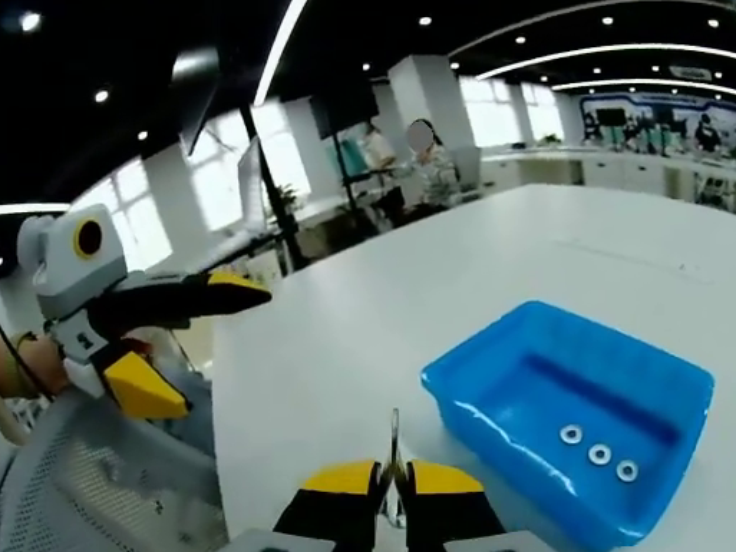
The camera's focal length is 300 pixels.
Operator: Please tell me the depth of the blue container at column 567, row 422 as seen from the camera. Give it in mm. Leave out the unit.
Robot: 156
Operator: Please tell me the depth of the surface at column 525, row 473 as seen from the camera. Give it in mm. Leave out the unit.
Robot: 115
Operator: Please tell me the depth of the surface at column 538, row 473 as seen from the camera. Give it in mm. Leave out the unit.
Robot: 104
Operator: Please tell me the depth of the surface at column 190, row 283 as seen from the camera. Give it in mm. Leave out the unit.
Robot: 185
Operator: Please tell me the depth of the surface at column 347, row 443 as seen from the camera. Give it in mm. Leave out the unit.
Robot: 209
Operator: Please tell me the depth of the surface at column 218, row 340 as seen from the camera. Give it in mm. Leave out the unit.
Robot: 492
